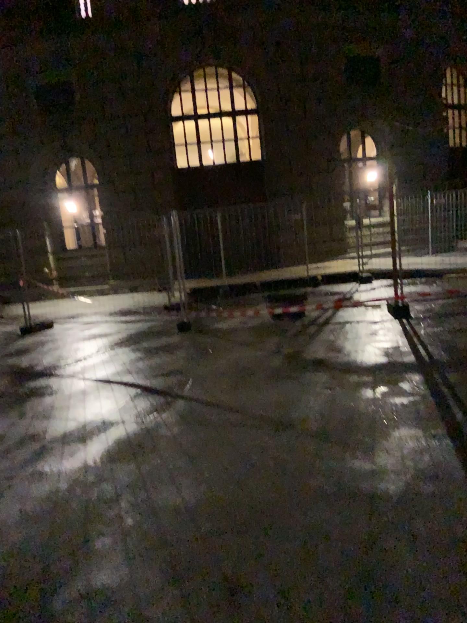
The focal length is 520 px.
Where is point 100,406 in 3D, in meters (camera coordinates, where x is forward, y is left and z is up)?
(4.83, 1.24, -0.95)

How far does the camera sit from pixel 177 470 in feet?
11.0

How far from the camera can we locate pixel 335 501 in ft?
9.08

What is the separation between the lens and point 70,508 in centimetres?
298

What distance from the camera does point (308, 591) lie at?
2076 millimetres

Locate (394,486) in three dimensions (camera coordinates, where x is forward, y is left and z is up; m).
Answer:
(2.86, -0.89, -1.00)

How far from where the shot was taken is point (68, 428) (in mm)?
4336

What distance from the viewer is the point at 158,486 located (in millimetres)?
3135

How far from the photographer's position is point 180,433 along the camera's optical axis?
3.99 metres

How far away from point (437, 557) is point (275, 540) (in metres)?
0.72

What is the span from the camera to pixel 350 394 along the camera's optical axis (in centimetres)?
463

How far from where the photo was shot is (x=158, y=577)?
2238 millimetres

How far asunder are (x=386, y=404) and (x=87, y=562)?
8.99 feet

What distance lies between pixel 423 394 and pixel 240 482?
82.4 inches

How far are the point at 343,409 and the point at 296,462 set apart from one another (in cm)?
109

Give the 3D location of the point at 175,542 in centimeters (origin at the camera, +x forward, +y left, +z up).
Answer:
(251, 28, -115)
